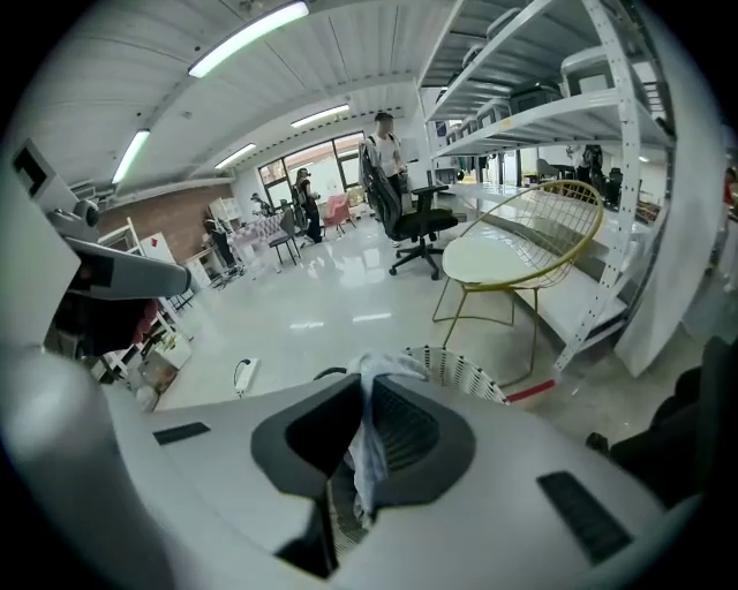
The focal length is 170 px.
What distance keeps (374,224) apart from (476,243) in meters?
3.297

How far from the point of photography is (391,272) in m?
1.501

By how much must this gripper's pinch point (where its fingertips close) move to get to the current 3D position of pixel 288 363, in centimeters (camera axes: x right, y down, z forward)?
(-45.6, 36.3, 81.3)

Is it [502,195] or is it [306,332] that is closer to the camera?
[502,195]

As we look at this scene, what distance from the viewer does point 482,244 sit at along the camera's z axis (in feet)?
1.935

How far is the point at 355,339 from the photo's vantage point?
97.8cm

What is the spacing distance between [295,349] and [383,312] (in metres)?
0.600

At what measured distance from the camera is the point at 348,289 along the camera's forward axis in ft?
4.841

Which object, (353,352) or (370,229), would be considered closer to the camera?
(353,352)

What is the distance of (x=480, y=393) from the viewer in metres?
0.289

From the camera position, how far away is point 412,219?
116.3 cm

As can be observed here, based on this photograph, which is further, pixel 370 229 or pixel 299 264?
pixel 370 229

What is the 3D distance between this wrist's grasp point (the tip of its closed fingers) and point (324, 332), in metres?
1.036

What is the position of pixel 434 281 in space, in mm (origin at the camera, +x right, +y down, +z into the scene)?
(496, -78, 1277)

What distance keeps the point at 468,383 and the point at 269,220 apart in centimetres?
267.1

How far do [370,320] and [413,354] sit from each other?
2.323 ft

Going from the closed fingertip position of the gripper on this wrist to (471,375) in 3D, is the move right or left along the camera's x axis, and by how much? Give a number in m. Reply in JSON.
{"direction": "right", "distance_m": 0.221}

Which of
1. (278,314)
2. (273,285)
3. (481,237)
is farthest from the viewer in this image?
(273,285)

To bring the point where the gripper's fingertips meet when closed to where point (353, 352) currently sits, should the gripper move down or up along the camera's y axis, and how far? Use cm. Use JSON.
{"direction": "down", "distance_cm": 27.0}

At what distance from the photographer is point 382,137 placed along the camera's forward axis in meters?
1.514

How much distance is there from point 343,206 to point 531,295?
3.555m

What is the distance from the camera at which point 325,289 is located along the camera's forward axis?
1.572 metres

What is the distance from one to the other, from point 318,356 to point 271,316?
75.0 cm

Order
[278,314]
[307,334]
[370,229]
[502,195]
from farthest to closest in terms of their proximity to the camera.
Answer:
1. [370,229]
2. [278,314]
3. [307,334]
4. [502,195]

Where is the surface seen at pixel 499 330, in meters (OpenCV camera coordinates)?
(0.680, 0.198, 0.772)

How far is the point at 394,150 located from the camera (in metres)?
1.634

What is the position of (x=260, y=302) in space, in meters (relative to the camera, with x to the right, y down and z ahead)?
(-1.155, 0.111, 1.678)
